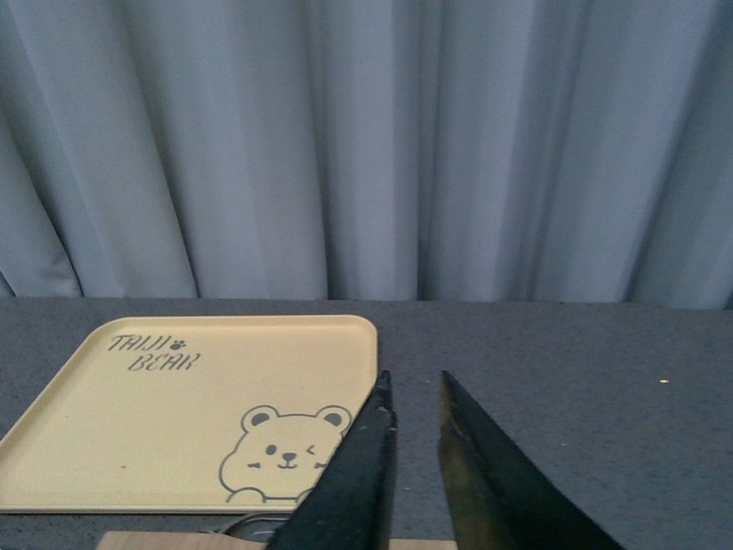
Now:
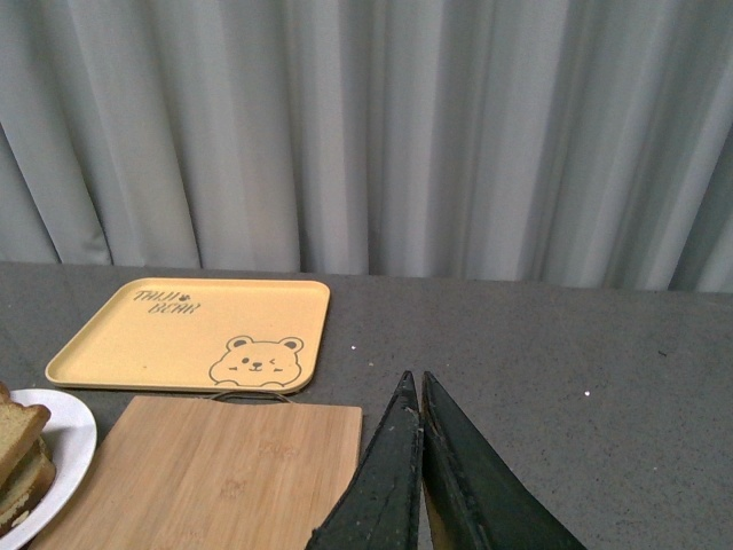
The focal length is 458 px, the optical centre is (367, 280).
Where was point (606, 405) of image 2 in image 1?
out of view
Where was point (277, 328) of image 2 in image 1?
[311, 391]
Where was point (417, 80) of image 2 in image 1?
[497, 32]
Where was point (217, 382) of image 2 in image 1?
[232, 492]
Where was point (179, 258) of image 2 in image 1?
[168, 285]
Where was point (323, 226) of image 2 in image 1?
[359, 239]
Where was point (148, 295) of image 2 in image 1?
[128, 341]
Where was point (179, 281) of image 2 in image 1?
[169, 320]
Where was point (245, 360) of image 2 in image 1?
[271, 449]
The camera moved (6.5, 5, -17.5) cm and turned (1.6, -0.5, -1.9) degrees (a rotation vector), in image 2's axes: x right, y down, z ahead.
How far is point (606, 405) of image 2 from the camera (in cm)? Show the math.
Match in image 1: out of view, so can't triangulate
Depth by eye ≈ 48.2 cm
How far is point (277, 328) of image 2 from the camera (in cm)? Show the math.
Match in image 1: (311, 391)
Lens distortion: small
Without the rotation = (311, 391) rotated by (-1.6, 0.5, 1.9) degrees = (311, 403)
Shift in y = 403 − 328 = 75 px
Pixels from centre = 403 − 280 = 123 px
Depth = (focal length × move down − pixels from centre × move ahead) / shift = (458 × 5 − 123 × (-17.5)) / 75 = (2290 − (-2152.5)) / 75 = 4442.5 / 75 = 59.2 cm
